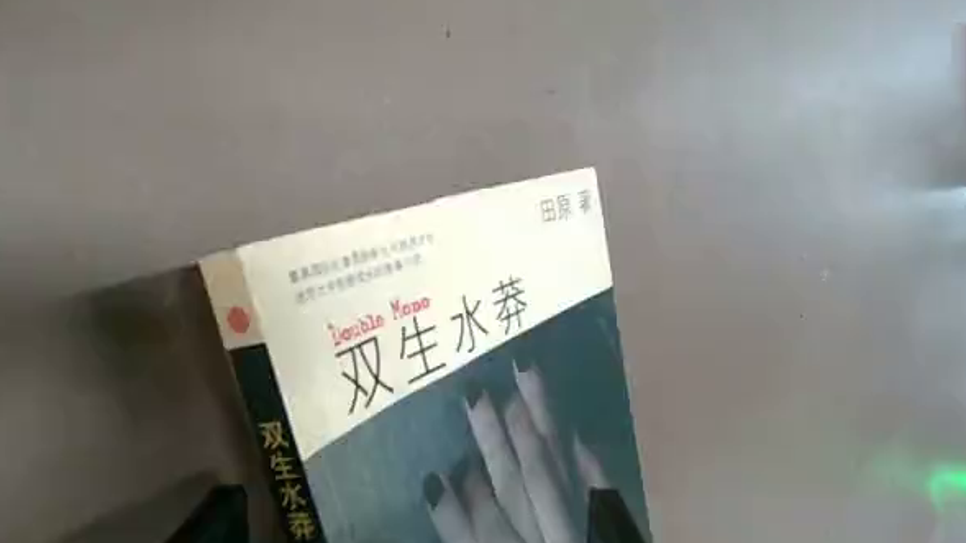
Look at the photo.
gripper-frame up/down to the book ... Up: 3.1 cm.
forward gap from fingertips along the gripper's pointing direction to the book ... 2.9 cm.
